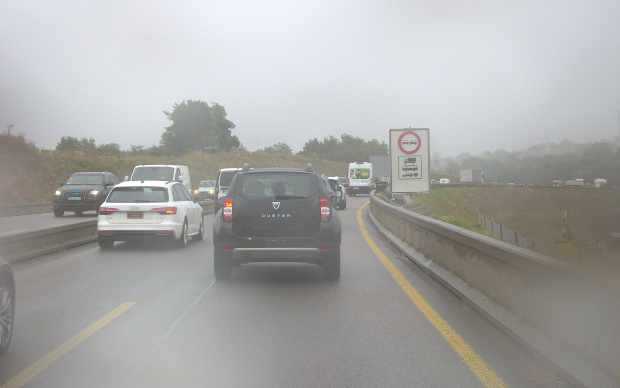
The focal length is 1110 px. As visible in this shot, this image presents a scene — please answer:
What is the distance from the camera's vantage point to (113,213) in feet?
72.6

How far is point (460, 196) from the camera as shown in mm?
34203

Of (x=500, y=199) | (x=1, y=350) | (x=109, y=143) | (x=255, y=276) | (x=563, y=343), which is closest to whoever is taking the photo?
(x=563, y=343)

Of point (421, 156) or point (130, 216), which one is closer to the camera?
point (130, 216)

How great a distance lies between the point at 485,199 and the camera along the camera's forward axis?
112ft

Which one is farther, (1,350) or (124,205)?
(124,205)

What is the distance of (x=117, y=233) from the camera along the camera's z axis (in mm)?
21954

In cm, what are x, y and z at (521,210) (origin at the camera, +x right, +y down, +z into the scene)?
(653, 63, 3386)

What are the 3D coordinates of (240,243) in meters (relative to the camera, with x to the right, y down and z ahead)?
(-0.91, 0.72, 14.96)

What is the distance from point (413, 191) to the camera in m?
34.4

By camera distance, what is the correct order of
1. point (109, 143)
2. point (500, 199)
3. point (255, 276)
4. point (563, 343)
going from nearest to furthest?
point (563, 343) → point (255, 276) → point (109, 143) → point (500, 199)

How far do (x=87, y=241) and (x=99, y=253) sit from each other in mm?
342

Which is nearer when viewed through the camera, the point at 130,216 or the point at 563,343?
the point at 563,343

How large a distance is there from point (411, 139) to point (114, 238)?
1444 centimetres

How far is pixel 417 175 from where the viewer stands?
34320mm

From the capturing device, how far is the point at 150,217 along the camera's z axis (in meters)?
22.0

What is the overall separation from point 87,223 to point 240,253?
770 cm

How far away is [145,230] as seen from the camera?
21.9 meters

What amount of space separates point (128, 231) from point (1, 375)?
44.4 feet

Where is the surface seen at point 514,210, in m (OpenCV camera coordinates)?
(6.32, 0.63, 33.90)

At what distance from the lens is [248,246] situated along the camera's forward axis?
14.9m

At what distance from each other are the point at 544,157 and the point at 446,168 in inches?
117

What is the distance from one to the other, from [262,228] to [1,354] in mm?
6329
